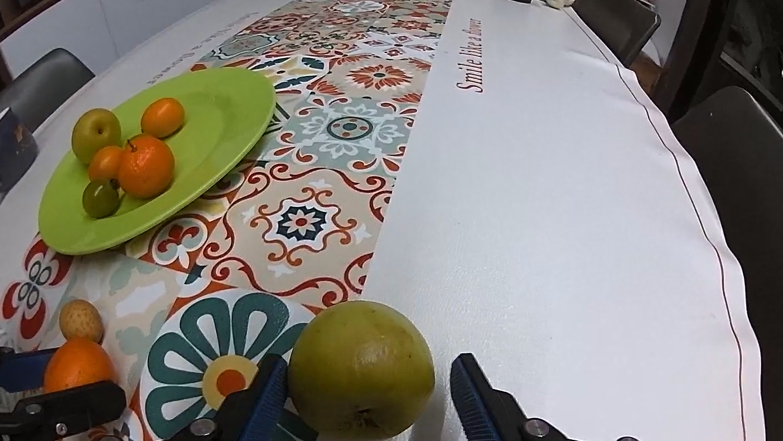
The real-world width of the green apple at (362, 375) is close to 4.7 cm.
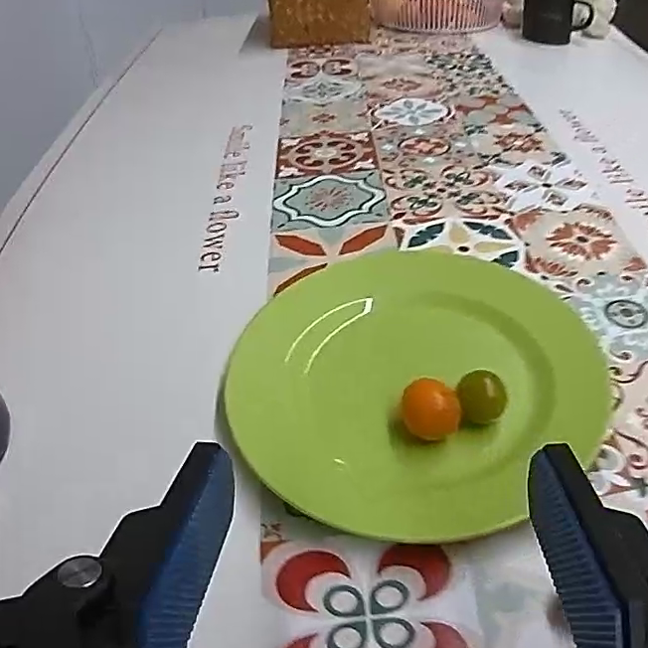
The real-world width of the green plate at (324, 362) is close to 21.6 cm.
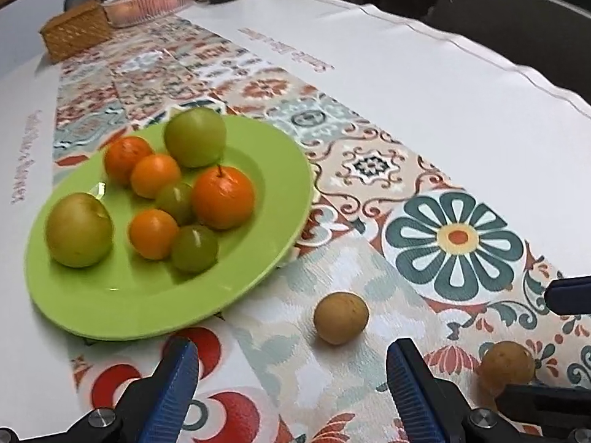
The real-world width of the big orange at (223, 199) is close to 3.9 cm.
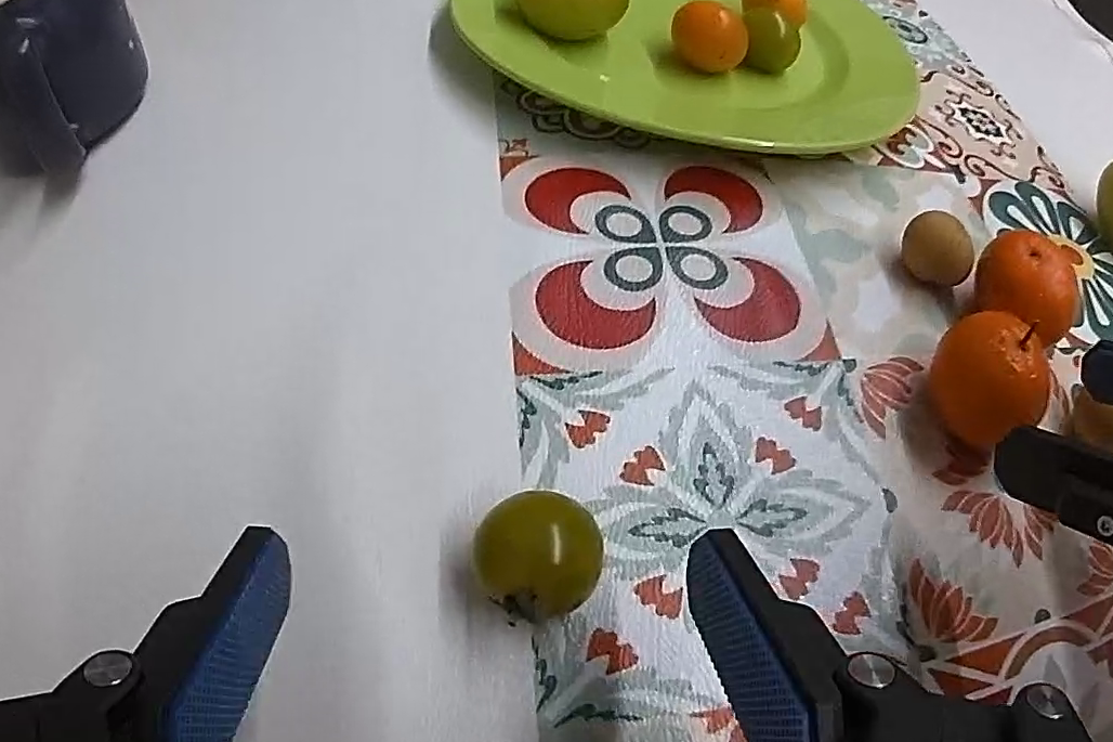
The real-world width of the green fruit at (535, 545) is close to 2.7 cm.
